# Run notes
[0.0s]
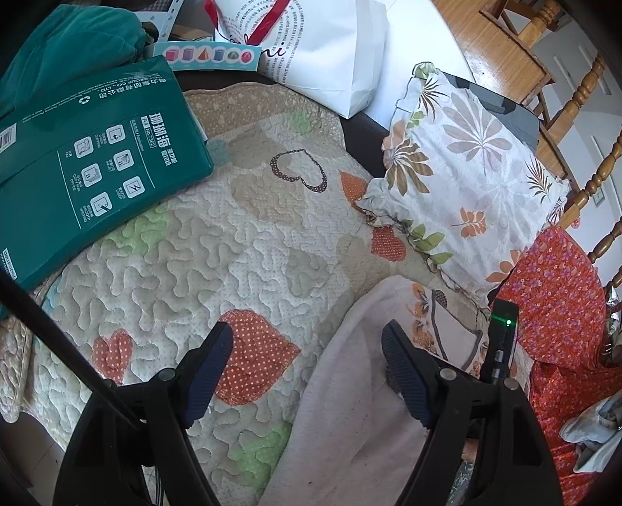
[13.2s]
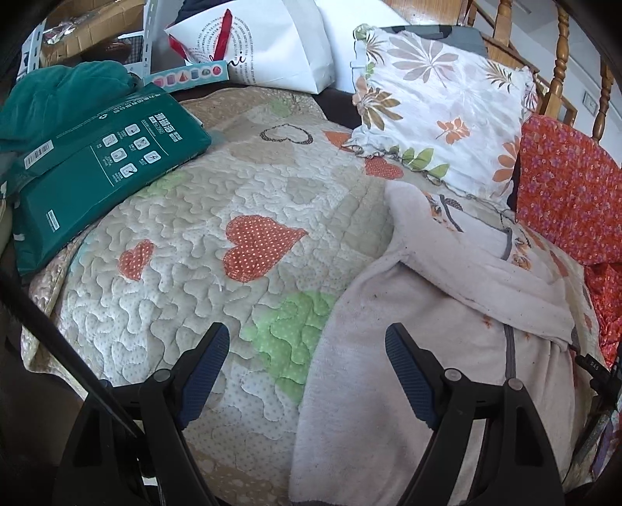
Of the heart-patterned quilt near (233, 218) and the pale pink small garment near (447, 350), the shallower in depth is the pale pink small garment.
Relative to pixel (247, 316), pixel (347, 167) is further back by 20.8 centimetres.
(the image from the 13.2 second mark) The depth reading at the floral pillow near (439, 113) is 38.3 centimetres.
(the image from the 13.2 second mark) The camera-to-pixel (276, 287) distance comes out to 20.2 centimetres.
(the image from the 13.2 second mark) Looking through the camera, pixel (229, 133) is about 40.6 centimetres away.
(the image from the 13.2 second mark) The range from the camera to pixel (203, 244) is 22.2 centimetres.
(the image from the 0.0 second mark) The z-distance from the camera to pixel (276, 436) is 17.2 centimetres.
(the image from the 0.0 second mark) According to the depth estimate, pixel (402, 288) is 36.9 centimetres from the camera.
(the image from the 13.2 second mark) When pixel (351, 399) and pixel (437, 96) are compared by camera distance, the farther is pixel (437, 96).
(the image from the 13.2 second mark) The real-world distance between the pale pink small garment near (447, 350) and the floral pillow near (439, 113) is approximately 47.2 centimetres.
